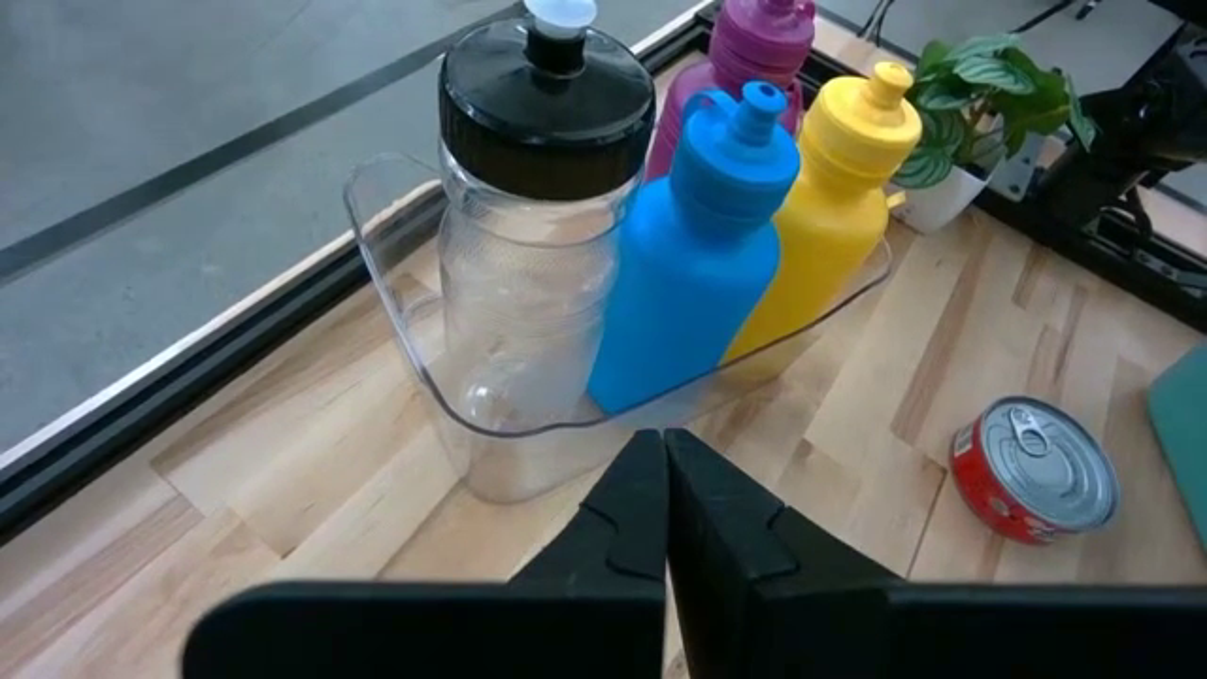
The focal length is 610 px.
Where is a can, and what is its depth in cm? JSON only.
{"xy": [1032, 470], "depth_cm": 35.6}
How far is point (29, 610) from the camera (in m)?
0.257
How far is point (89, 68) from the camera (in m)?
1.560
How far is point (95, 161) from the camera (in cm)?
140.9
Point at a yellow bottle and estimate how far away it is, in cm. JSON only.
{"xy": [860, 131], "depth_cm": 25.1}
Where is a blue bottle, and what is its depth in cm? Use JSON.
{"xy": [698, 232], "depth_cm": 24.6}
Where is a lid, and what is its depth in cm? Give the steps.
Position in the image: (547, 87)
Endpoints: (440, 99), (653, 99)
Size in pixels = 653 − 440 = 213 px
True size ≈ 6.3 cm
Distance = focal length × true size / size in pixels = 610 × 6.3 / 213 = 18.0 cm
